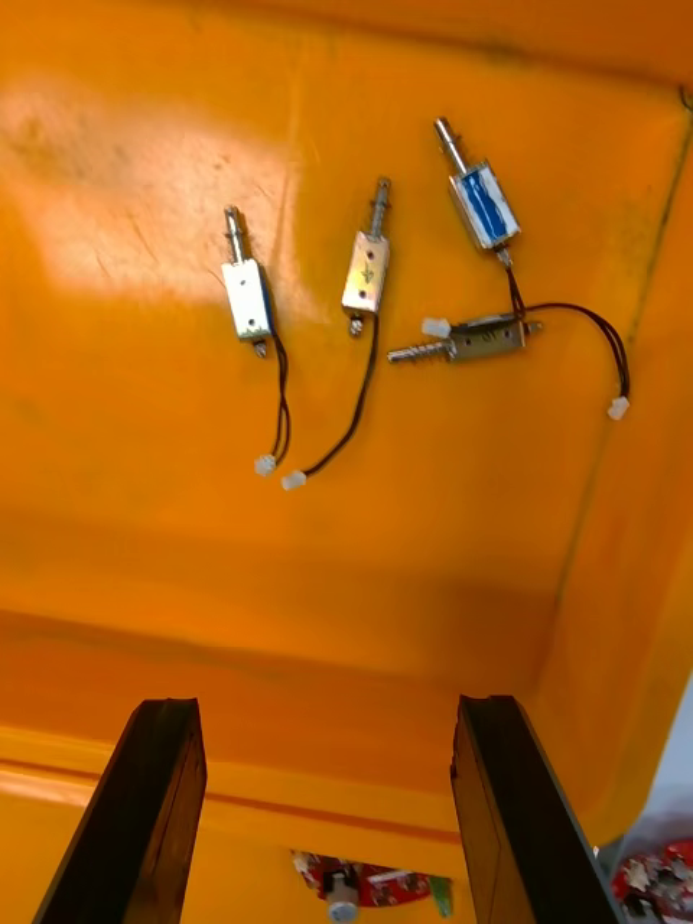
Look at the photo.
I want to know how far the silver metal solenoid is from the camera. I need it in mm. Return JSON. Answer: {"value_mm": 213}
